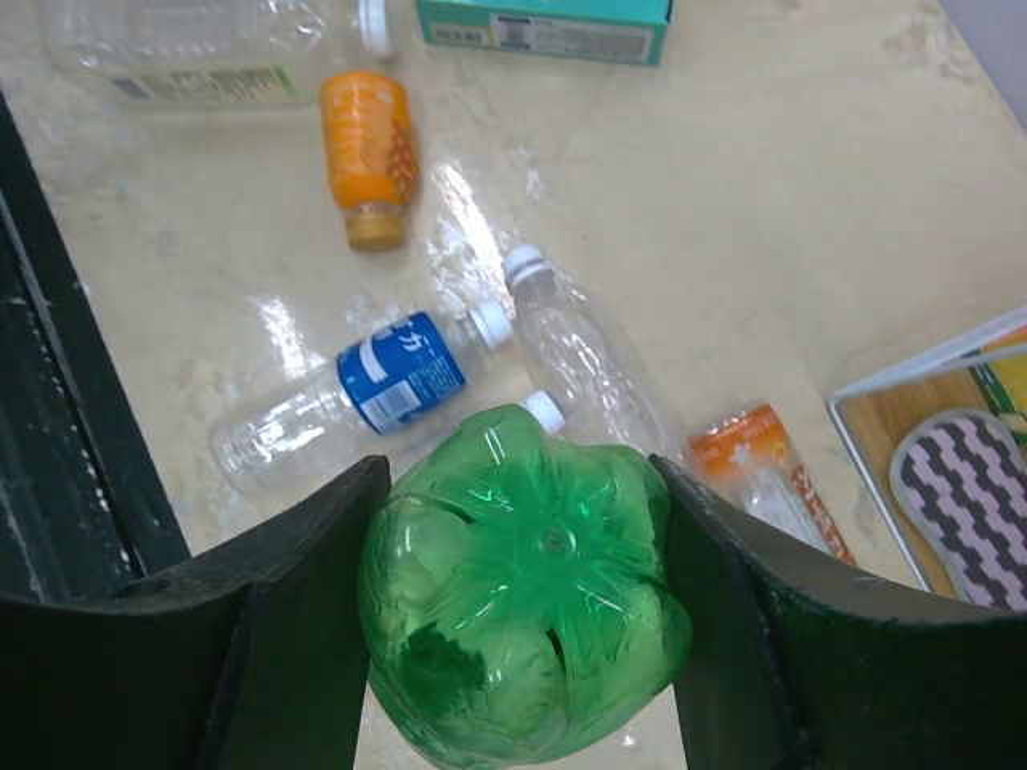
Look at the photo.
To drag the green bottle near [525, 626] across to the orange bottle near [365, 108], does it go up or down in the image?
Up
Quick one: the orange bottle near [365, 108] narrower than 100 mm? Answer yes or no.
Yes
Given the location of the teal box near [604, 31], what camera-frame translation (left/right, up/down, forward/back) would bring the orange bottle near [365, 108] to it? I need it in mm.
Right: 168 mm / up: 72 mm / forward: 32 mm
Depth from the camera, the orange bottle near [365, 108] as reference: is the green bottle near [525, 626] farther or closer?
Closer
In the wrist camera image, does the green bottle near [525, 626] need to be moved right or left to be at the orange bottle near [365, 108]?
Left
